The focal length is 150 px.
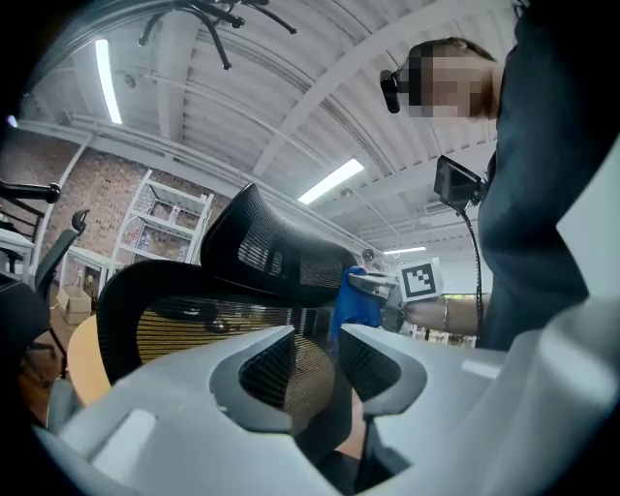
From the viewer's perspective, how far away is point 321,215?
311.4cm

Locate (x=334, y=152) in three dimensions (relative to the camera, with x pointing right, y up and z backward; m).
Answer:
(0.297, 1.466, -1.901)

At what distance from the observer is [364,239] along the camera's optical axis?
4.41 m

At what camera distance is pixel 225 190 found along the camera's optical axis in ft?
7.63

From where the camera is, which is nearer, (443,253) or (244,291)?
(244,291)

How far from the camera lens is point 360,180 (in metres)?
2.35

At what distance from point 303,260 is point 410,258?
16.049 feet

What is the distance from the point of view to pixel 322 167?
2.17m

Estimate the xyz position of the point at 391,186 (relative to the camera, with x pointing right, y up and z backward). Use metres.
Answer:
(1.263, 1.076, -2.118)

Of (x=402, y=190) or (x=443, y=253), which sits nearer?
(x=402, y=190)

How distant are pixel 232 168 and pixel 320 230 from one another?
226.4 centimetres

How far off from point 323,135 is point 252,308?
87.30 inches

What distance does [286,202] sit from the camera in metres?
2.73

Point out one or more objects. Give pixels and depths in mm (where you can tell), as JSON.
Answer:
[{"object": "cloth", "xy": [353, 299], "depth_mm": 312}, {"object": "mesh", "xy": [242, 251]}]

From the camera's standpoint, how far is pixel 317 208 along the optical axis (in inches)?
135.42

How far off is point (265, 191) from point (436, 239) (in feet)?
14.81

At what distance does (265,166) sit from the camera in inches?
81.24
